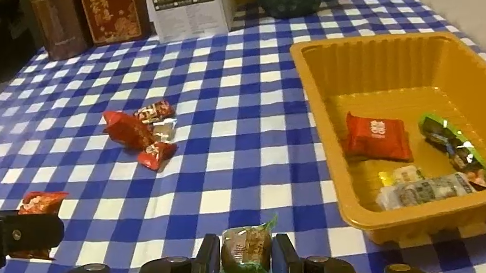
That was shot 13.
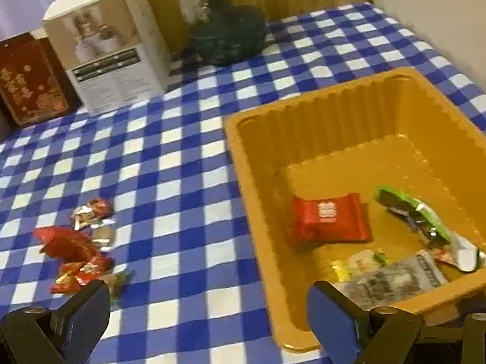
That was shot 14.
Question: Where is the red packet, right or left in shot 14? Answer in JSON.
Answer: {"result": "right"}

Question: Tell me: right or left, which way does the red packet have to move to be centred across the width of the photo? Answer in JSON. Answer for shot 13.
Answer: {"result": "left"}

